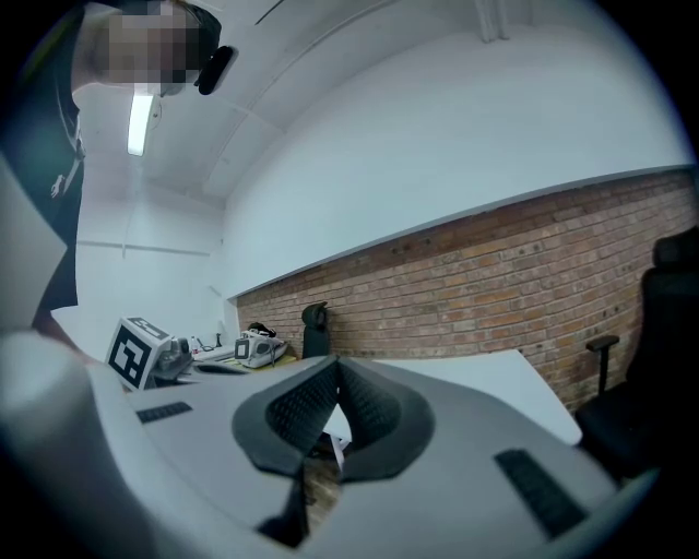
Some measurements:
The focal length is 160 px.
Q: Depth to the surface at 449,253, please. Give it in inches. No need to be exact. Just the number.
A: 29
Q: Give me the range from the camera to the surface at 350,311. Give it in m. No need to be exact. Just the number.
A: 1.02
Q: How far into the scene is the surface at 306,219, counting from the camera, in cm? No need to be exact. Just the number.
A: 107
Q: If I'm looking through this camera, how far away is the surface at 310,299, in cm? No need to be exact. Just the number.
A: 120
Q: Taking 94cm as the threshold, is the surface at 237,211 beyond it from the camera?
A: yep
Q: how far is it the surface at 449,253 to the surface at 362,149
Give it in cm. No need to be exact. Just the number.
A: 79
